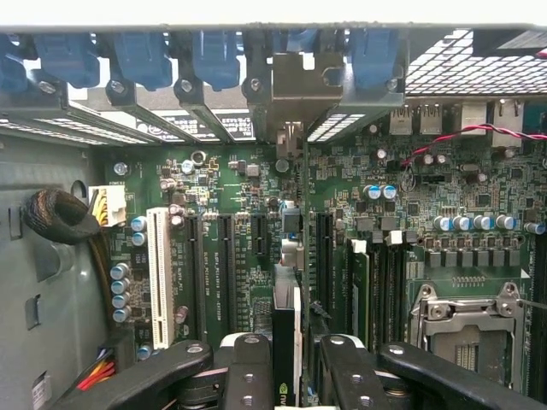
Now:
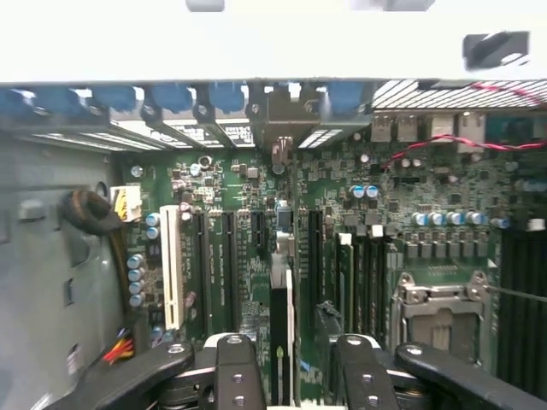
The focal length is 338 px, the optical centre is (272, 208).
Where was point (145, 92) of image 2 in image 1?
[111, 63]
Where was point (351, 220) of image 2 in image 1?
[365, 225]
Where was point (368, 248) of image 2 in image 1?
[385, 257]
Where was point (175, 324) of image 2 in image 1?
[164, 342]
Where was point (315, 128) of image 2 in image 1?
[331, 112]
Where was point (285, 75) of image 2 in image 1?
[297, 21]
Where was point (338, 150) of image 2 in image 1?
[351, 145]
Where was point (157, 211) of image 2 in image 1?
[144, 214]
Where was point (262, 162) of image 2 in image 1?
[264, 158]
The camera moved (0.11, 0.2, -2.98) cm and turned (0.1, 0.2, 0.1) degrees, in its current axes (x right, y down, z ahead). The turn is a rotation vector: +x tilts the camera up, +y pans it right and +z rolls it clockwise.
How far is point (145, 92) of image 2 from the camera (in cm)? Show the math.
Match in image 1: (111, 63)
Lens distortion: small
Corrected for the turn = (111, 63) rotated by (-0.1, -0.2, -0.1) degrees = (109, 64)
Disparity in x = 109 − 145 = -36 px
Pixels from centre = 109 − 272 = -163 px
Depth = (focal length × move right − pixels from centre × move ahead) / disparity = (338 × 0.11 − (-163) × (-2.98)) / (-36) = (37.18 − 485.74) / (-36) = -448.56 / (-36) = 12.5 cm
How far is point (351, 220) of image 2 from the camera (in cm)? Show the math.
Match in image 1: (365, 225)
Lens distortion: small
Corrected for the turn = (365, 225) rotated by (-0.1, -0.2, -0.1) degrees = (364, 225)
Disparity in x = 364 − 351 = 13 px
Pixels from centre = 364 − 272 = 92 px
Depth = (focal length × move right − pixels from centre × move ahead) / disparity = (338 × 0.11 − 92 × (-2.98)) / 13 = (37.18 − (-274.16)) / 13 = 311.34 / 13 = 23.9 cm
